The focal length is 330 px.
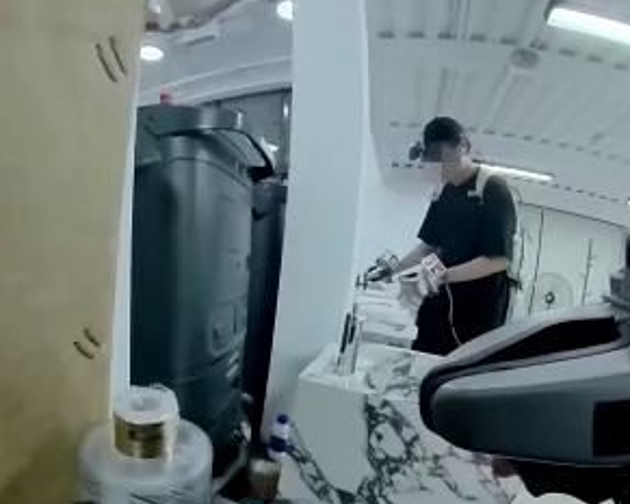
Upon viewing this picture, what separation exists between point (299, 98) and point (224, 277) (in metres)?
0.75

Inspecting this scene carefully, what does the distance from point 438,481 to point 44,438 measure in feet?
2.15

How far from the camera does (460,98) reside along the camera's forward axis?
379.3 cm

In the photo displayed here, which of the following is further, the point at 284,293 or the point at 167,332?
the point at 284,293

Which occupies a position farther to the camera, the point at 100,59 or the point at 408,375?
the point at 408,375

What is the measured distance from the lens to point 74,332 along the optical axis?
115mm

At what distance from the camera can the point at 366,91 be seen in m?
1.20

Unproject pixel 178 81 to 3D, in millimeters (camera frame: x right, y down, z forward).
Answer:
(-2322, -3391, 5839)

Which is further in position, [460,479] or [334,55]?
[334,55]

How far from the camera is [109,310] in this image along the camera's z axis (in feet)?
0.45

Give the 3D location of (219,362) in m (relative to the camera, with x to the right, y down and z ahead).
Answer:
(-0.231, 0.276, 0.773)

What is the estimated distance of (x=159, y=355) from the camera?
0.62m

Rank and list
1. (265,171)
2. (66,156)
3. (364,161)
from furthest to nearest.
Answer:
(364,161) > (265,171) > (66,156)

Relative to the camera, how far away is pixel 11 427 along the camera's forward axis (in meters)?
0.08

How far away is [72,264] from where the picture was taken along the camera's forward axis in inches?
4.34

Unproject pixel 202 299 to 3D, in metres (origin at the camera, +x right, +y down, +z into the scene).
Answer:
(-0.251, 0.103, 0.712)

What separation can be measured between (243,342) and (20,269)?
3.025 ft

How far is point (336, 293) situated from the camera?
1.15m

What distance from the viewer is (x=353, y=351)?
31.51 inches

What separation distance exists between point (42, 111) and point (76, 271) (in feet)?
0.21

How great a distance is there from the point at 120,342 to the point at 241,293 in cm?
53.0

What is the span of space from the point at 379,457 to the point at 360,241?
2.483ft

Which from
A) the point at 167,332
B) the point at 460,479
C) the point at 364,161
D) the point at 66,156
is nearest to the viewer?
the point at 66,156
